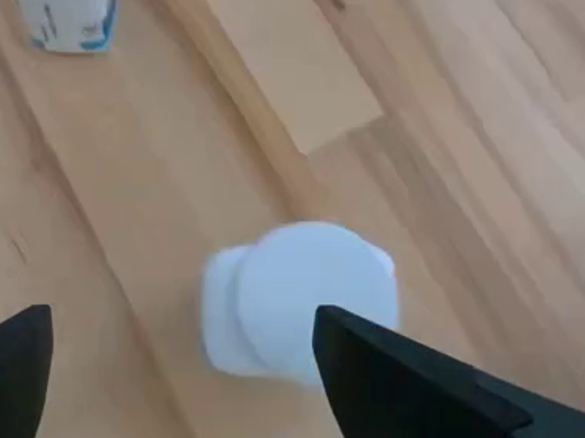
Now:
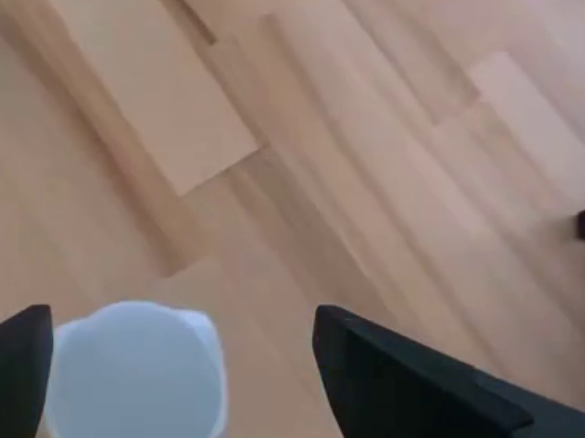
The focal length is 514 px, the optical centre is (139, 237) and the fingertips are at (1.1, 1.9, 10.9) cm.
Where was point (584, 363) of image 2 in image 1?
out of view
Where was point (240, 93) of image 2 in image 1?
[367, 59]
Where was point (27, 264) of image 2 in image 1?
[152, 208]
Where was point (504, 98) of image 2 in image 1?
out of view
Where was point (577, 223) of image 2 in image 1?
out of view
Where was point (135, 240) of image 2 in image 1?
[258, 192]
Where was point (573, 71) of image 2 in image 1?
out of view
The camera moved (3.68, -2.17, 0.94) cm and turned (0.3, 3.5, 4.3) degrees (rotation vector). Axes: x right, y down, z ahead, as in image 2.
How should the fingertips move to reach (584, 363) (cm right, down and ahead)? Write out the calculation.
Same point in image 1: out of view, so can't triangulate
Depth ≈ 19.6 cm
Right of the camera ≈ 17.2 cm
Down from the camera ≈ 4.9 cm
Offset = (right, down, depth) - fingertips = (17.2, 4.9, 19.6) - (1.1, 1.9, 10.9) = (16.1, 3.0, 8.7) cm
Between the fingers? no
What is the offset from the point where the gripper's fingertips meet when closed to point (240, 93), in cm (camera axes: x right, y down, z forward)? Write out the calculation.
Same point in image 1: (367, 59)
Lens distortion: small
Corrected for the turn = (367, 59) rotated by (-0.3, -3.5, -4.3) degrees = (317, 51)
Shift in x = 317 - 240 = 77 px
Pixels from centre = 317 - 139 = 178 px
Depth = (focal length * move right - pixels from centre * move ahead) / shift = (514 * 3.68 - 178 * 0.94) / 77 = (1891.52 - 167.32) / 77 = 1724.2 / 77 = 22.4 cm
Right of the camera = (x - centre x) * depth / focal length = (240 - 139) * 22.4 / 514 = 4.4 cm
Down from the camera = (y - centre y) * depth / focal length = (93 - 237) * 22.4 / 514 = -6.3 cm
Offset = (right, down, depth) - fingertips = (4.4, -6.3, 22.4) - (1.1, 1.9, 10.9) = (3.3, -8.2, 11.5) cm
Between the fingers? no
